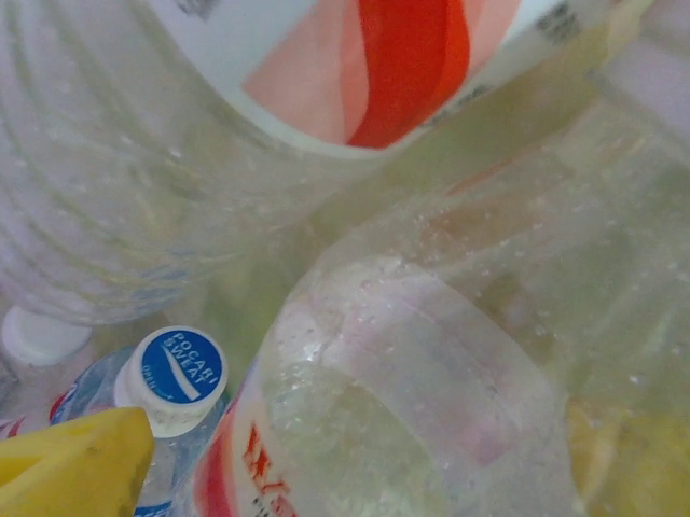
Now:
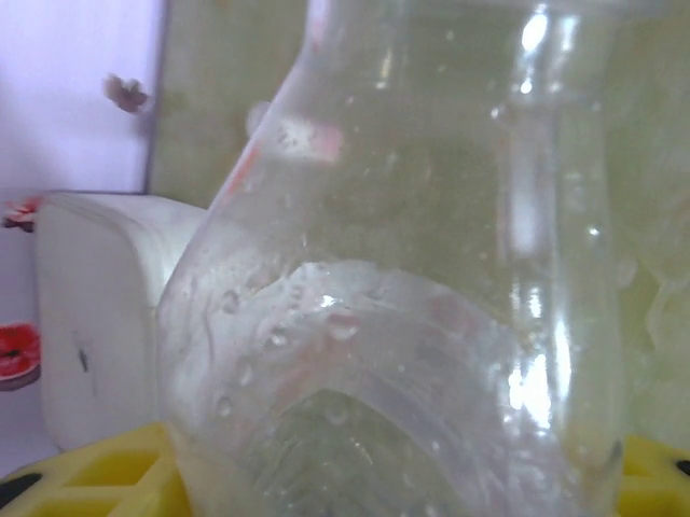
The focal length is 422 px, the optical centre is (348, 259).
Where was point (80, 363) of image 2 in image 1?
out of view
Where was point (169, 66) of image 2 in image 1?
out of view
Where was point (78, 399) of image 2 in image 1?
out of view
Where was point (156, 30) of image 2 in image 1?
out of view
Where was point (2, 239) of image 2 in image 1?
out of view
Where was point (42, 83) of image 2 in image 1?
out of view
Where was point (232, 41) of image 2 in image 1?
out of view
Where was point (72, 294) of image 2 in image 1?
out of view
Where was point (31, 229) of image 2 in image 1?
out of view
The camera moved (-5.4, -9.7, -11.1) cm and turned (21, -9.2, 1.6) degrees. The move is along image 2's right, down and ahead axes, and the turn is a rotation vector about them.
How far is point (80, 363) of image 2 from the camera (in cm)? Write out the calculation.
In image 1: out of view, so can't triangulate
Depth ≈ 35.5 cm
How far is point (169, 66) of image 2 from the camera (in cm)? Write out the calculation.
In image 1: out of view, so can't triangulate
Depth ≈ 39.5 cm
